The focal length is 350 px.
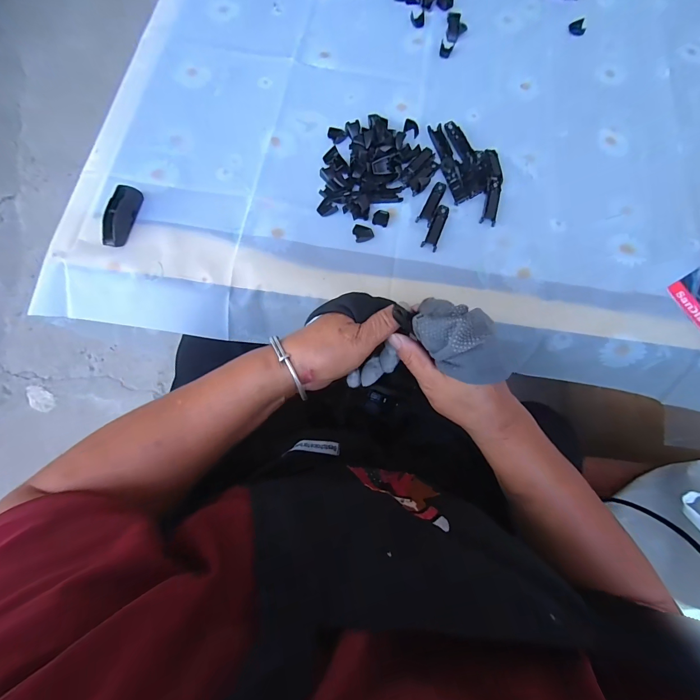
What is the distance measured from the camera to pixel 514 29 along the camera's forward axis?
0.52 metres

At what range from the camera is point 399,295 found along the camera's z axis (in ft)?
1.29

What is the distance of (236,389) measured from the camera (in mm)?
268

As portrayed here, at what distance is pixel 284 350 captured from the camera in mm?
272

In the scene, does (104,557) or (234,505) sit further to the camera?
(234,505)

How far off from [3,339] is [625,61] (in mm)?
1310

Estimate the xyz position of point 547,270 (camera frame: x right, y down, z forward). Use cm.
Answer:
(23.0, -9.3, 40.3)

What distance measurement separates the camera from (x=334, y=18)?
510 millimetres

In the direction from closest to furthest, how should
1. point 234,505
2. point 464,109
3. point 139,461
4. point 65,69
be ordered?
point 234,505
point 139,461
point 464,109
point 65,69

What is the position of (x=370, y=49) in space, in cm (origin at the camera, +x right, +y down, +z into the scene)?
(3.0, -43.4, 49.9)

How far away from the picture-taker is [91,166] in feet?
1.40

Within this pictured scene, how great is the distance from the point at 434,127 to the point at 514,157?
10.9cm

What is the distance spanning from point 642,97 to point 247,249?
1.942 feet

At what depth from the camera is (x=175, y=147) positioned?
0.43 metres

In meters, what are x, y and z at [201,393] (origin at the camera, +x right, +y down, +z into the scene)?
(-0.115, 0.034, 0.267)

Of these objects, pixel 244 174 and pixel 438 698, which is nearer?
pixel 438 698

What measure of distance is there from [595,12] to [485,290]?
529mm

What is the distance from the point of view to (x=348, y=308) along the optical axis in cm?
28.4

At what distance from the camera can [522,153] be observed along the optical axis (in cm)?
44.5

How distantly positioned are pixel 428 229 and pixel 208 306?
0.890 feet

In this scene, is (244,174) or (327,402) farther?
(327,402)

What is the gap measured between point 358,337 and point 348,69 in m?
0.44

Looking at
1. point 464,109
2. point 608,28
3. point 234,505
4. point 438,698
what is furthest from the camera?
point 608,28
